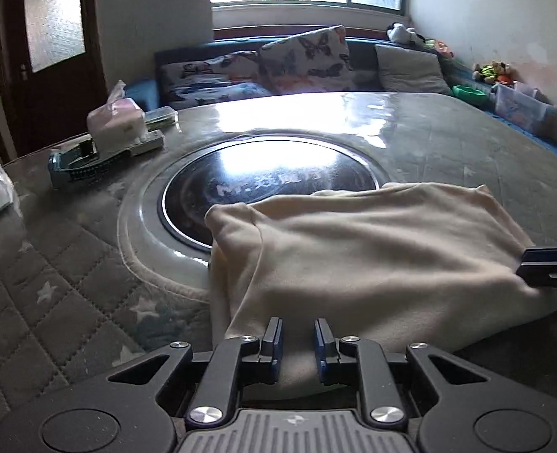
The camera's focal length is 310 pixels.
the black round hob at pixel x=261, y=181 camera distance - 0.340m.
spatial distance the quilted table at pixel x=65, y=290 to pixel x=315, y=161 - 0.304m.
the quilted table at pixel x=65, y=290 depth value - 0.215m.
which farther pixel x=238, y=29 or pixel x=374, y=299 - Pixel x=238, y=29.
